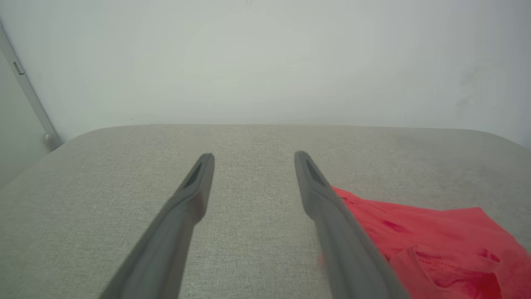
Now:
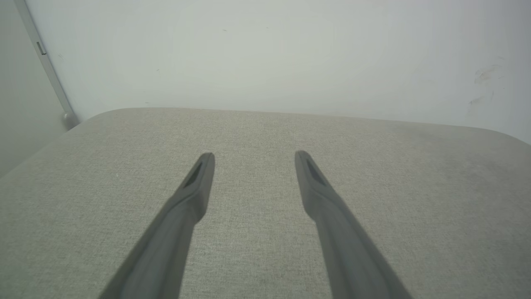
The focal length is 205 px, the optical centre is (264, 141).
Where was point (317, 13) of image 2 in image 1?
[301, 22]
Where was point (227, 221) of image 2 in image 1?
[213, 255]
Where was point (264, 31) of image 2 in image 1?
[248, 43]
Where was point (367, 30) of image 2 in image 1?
[352, 38]
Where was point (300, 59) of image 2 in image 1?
[287, 69]
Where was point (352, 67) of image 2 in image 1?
[339, 75]
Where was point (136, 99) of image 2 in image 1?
[121, 116]
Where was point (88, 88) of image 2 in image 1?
[70, 106]
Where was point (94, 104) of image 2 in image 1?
[77, 123]
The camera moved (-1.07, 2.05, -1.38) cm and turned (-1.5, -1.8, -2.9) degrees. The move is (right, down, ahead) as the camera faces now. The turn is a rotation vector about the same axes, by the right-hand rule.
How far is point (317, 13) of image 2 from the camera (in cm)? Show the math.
In image 1: (301, 22)
Lens distortion: small
With the camera's turn undone = (301, 22) rotated by (1.5, 1.8, 2.9) degrees = (315, 16)
Disparity in y = 16 − 13 = 3 px, too small to triangulate
Depth ≈ 54.9 cm
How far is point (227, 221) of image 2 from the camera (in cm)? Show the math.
In image 1: (213, 255)
Lens distortion: small
With the camera's turn undone = (213, 255) rotated by (1.5, 1.8, 2.9) degrees = (215, 245)
Disparity in y = 245 − 221 = 24 px
Pixels from centre = 245 − 141 = 104 px
Depth = (focal length × move down − pixels from centre × move ahead) / disparity = (205 × 2.05 − 104 × (-1.38)) / 24 = (420.25 − (-143.52)) / 24 = 563.77 / 24 = 23.5 cm
